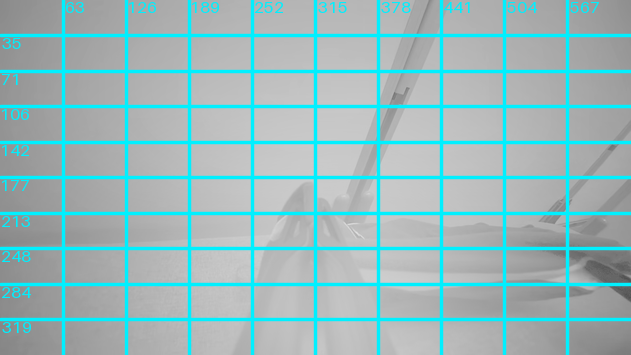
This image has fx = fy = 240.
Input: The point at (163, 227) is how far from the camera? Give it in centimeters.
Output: 48.5 centimetres.
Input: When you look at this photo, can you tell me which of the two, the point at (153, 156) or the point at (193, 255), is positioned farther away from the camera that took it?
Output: The point at (153, 156).
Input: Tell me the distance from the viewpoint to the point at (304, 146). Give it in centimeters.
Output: 48.5 centimetres.
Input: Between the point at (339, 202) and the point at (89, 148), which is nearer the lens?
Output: The point at (89, 148).
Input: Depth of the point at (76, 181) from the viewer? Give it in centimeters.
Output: 38.3 centimetres.
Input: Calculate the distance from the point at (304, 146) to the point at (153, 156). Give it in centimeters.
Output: 26.8 centimetres.
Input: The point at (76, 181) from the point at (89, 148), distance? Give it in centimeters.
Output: 6.9 centimetres.
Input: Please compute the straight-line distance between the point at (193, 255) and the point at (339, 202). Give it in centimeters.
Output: 41.8 centimetres.
